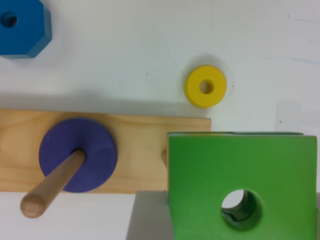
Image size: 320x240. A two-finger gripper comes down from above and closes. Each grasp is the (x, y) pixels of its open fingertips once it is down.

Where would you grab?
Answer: [[197, 57], [209, 115]]

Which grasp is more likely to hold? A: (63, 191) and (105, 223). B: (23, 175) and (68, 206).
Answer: B

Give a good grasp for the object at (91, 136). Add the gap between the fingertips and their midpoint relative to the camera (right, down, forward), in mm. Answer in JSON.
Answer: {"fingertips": [[18, 179], [65, 213]], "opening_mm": 35, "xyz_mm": [-73, 48, 191]}

